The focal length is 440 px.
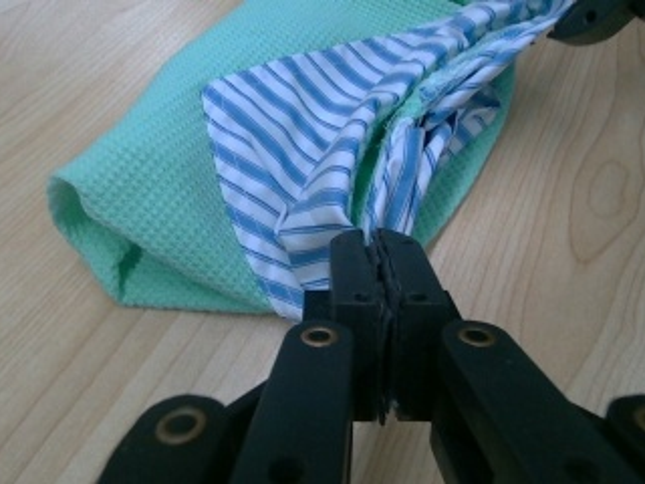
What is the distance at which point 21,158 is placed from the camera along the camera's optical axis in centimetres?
17.8

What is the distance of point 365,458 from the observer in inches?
4.86

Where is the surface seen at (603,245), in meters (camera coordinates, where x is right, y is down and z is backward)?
(0.094, 0.001, -0.145)

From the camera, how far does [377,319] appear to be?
7.9 centimetres

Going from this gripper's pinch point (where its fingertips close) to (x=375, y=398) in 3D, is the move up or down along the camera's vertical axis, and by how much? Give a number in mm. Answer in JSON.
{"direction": "down", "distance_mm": 21}

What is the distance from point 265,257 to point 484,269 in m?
0.072

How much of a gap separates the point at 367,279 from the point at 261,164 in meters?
0.076

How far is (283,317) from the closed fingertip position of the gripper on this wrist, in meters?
0.038

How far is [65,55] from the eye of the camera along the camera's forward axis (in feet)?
0.663

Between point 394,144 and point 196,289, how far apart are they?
0.260 ft

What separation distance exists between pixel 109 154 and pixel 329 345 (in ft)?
0.327

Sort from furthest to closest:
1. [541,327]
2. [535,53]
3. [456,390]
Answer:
[535,53], [541,327], [456,390]

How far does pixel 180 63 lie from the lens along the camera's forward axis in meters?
0.160

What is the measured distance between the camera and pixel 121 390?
5.36 inches

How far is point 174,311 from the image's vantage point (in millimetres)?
146

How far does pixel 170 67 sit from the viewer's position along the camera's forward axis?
0.524 ft

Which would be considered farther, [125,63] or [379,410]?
[125,63]

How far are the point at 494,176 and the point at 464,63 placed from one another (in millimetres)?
44

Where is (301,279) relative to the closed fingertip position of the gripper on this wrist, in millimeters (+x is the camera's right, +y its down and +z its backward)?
(-16, 3, -15)

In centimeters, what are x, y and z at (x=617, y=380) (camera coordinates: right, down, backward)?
(8.7, 4.1, -12.7)

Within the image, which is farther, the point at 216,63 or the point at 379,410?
the point at 216,63

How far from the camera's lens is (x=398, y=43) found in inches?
6.80

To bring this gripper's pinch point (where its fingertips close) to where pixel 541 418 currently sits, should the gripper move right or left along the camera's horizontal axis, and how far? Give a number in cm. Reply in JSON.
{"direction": "right", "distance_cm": 1.7}

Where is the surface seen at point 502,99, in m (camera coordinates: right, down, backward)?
(0.069, -0.054, -0.166)

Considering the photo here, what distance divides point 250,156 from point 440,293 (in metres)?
0.091

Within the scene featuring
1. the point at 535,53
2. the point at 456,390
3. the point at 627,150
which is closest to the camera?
the point at 456,390

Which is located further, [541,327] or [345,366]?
[541,327]
